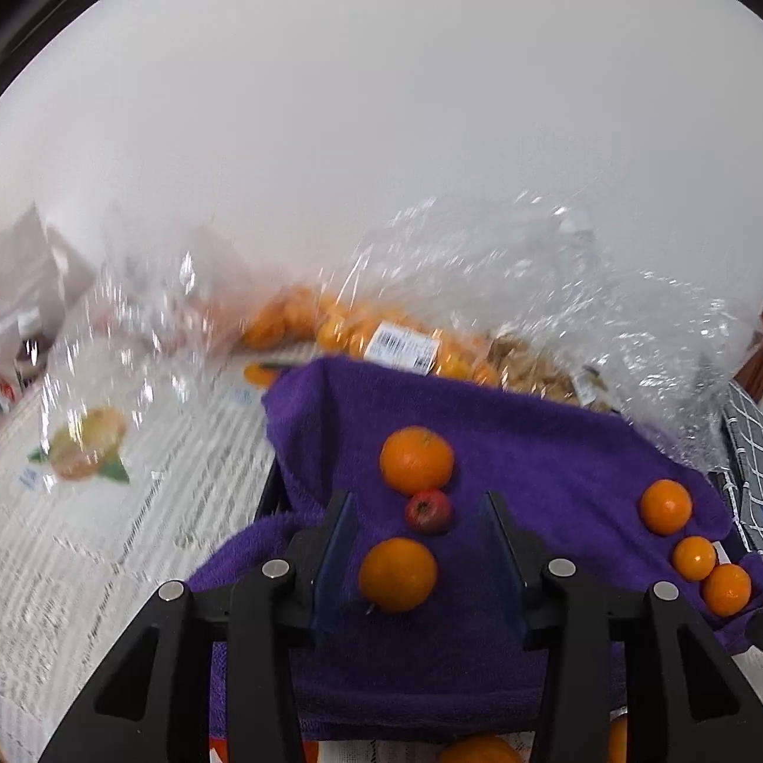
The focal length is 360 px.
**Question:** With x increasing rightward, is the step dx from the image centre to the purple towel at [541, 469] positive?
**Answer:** yes

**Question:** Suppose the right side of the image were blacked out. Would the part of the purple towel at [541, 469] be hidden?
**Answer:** yes

